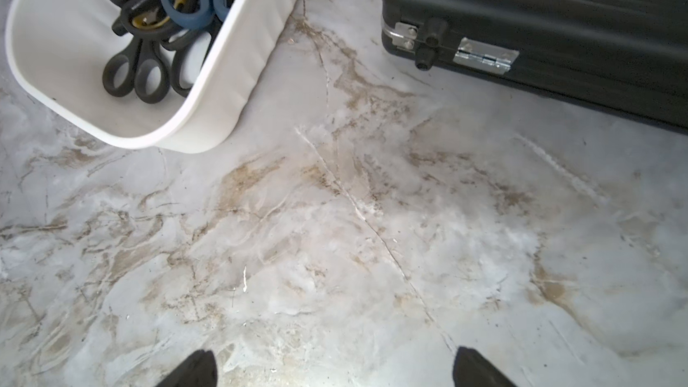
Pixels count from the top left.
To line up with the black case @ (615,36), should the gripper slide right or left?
right
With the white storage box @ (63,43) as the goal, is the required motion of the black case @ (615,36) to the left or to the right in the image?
left
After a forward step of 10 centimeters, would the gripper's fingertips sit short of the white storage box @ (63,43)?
Yes.
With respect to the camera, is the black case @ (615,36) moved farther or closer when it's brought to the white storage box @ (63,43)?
farther
